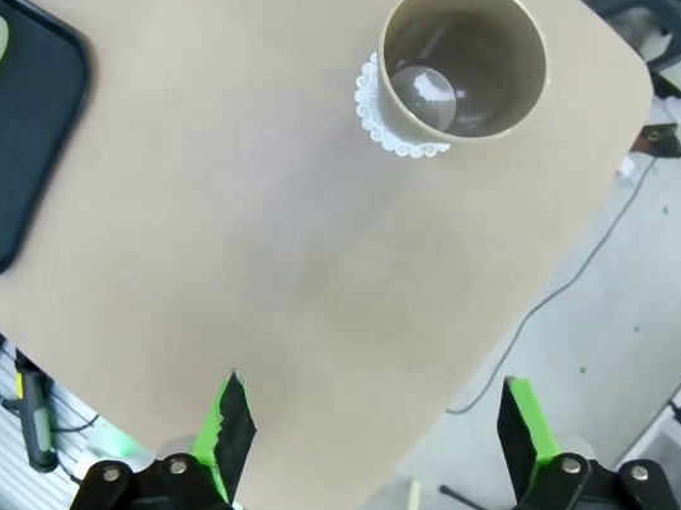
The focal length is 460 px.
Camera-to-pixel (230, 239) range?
Roughly 37.8 cm.
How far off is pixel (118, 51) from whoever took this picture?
Roughly 35.0 cm.
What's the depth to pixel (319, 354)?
Roughly 39.5 cm.
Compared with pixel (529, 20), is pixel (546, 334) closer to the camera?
No.
